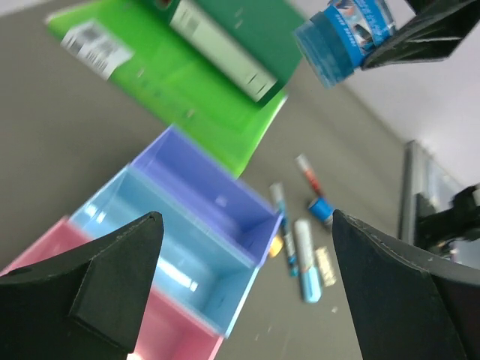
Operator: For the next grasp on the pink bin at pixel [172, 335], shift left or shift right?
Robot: Left
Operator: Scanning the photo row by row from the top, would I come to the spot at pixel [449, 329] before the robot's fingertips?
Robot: No
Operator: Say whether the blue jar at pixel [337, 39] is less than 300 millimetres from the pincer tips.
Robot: Yes
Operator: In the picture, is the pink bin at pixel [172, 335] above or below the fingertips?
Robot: Below
